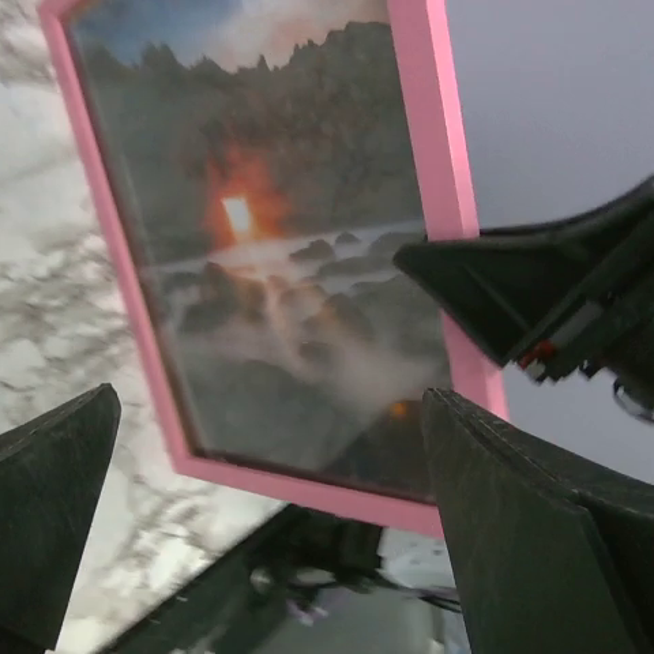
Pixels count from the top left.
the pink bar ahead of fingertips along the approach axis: 19.5 cm
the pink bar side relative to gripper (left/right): right
